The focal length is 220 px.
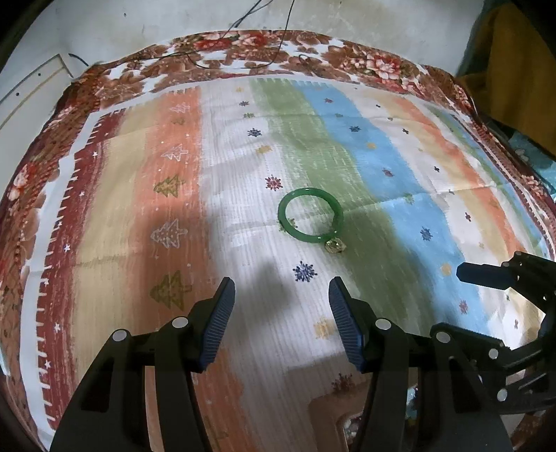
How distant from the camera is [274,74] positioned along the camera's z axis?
1.559 feet

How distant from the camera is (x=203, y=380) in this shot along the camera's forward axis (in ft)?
0.46

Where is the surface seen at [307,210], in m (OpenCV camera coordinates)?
(0.035, -0.018, 0.253)

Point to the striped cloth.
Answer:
[172, 208]

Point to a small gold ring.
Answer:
(335, 246)

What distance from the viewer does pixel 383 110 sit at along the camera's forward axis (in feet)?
1.46

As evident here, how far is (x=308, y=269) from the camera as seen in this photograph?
0.21 meters

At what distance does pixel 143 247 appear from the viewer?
20.2 centimetres

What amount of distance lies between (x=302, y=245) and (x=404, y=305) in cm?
13.5

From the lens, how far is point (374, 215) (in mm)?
259

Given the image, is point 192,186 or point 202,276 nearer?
point 202,276

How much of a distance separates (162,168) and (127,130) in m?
0.17

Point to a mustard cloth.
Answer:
(509, 68)

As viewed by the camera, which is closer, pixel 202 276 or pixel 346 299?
pixel 346 299

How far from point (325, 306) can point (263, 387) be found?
0.312 feet

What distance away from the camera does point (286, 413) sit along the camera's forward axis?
0.13m

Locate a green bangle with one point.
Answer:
[310, 215]

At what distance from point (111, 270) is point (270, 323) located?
0.18 m

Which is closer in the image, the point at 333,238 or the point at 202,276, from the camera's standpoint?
the point at 202,276

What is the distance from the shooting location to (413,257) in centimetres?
23.1

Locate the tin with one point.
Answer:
(334, 416)

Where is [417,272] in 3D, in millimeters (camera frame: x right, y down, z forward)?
(170, 56, 220)
